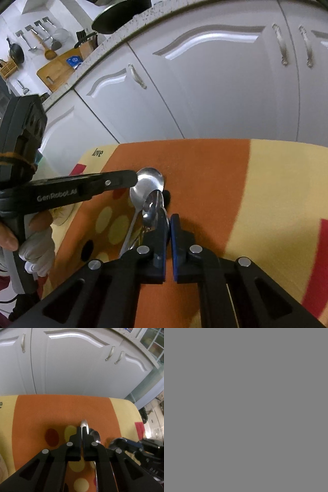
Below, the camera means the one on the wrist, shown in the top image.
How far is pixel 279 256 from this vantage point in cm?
8.1

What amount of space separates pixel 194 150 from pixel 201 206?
0.08 meters

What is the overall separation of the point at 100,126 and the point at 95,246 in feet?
2.56

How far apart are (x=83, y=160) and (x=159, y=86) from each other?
34.4cm

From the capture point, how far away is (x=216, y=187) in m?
0.15

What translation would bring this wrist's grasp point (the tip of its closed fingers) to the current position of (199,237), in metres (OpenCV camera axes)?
(0.032, 0.017, 0.004)

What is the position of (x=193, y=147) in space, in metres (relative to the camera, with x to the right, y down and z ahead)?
(0.040, -0.023, 0.214)

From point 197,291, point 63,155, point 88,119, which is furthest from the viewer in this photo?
point 88,119

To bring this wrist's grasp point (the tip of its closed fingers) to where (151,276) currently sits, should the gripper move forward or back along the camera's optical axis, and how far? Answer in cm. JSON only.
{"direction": "back", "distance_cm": 6.4}

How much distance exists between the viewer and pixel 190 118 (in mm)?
551

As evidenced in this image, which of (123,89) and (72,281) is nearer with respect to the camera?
(72,281)

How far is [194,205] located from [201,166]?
5.2cm

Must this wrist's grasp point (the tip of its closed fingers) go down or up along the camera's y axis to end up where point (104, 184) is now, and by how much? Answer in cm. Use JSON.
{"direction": "up", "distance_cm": 3.0}

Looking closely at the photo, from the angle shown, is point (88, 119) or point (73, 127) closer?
point (73, 127)

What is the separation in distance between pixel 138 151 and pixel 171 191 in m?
0.12

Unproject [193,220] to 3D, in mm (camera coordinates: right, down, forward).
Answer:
(29, 54, 144)

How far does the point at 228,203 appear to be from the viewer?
13.7cm

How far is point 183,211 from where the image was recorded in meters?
0.15

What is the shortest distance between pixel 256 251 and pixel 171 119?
0.56 m

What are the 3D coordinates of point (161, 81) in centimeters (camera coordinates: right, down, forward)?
(-0.8, -27.6, 46.7)

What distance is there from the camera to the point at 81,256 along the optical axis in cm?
17.5

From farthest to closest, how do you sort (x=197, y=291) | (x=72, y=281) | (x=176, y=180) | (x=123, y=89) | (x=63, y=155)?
(x=63, y=155) > (x=123, y=89) > (x=176, y=180) > (x=197, y=291) > (x=72, y=281)

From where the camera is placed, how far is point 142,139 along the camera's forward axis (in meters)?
0.80

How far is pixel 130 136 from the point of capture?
32.83 inches

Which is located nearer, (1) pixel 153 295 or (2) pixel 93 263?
(2) pixel 93 263

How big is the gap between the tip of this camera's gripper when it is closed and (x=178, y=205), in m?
0.04

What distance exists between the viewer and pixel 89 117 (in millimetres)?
763
